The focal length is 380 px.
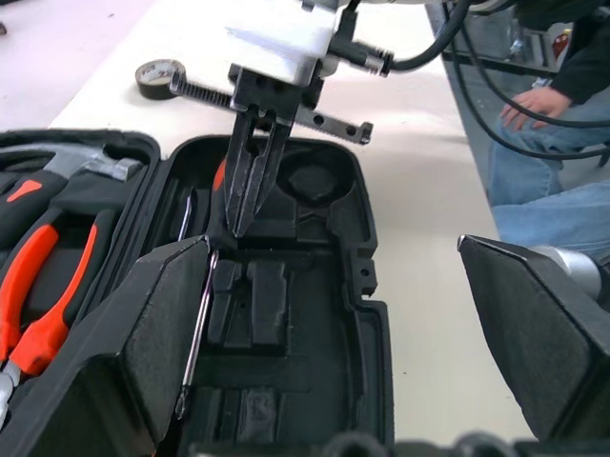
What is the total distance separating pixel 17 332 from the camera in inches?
7.46

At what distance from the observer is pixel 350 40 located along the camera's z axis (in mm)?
171

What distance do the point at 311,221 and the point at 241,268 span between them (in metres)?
0.059

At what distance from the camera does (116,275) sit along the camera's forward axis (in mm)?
205

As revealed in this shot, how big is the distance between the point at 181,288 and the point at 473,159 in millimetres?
314

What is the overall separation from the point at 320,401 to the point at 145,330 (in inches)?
5.69

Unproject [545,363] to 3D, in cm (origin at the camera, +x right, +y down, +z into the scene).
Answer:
(4.3, 2.4, 6.7)

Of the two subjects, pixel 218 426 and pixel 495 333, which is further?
pixel 218 426

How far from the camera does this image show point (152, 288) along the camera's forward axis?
69mm

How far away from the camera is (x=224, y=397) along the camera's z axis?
0.179 m

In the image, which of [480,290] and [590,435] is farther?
[480,290]

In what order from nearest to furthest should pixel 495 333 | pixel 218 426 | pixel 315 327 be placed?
1. pixel 495 333
2. pixel 218 426
3. pixel 315 327

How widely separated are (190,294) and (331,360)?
13.0 cm

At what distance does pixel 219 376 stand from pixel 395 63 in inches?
7.30

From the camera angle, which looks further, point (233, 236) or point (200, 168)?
point (200, 168)

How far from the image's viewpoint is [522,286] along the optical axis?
74 mm

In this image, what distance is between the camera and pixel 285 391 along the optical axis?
0.619 ft

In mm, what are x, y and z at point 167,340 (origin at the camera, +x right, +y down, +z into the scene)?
(-27, 22, 73)

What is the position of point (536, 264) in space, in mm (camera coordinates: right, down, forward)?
(46, 7, 74)

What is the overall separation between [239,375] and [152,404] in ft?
0.430

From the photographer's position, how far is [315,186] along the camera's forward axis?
273 millimetres

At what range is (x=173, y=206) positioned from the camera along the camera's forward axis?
253 mm

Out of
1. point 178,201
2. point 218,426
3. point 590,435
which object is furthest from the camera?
point 178,201
